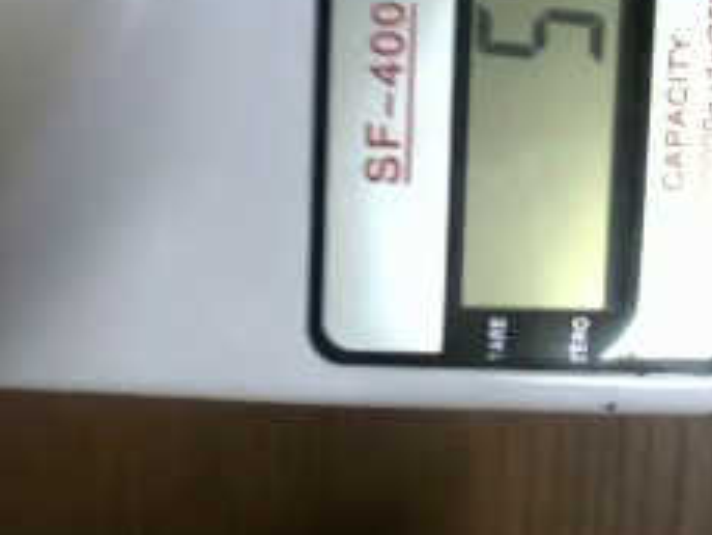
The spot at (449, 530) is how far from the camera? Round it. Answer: Looks like 15 centimetres.
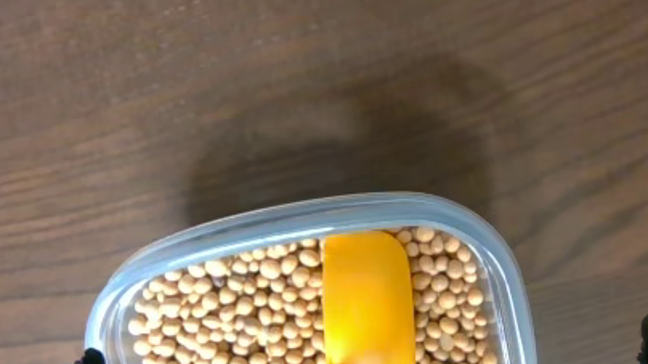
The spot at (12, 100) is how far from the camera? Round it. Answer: Looks like 26 centimetres.
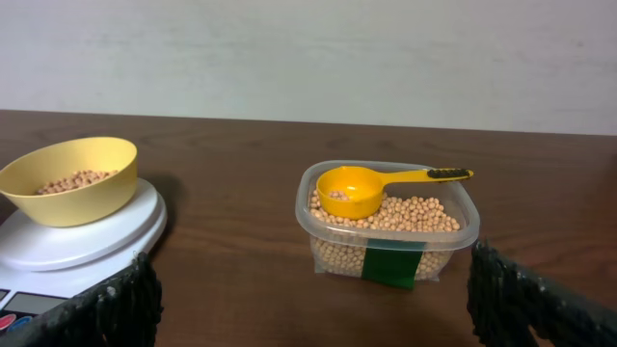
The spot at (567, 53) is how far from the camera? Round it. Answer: Looks like 51 centimetres.
